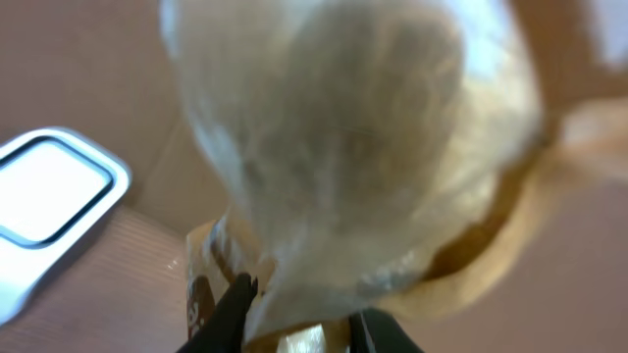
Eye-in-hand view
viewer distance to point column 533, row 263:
0.35 m
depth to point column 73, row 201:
0.25 m
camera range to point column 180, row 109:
0.30 m
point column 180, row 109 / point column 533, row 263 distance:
0.41 m
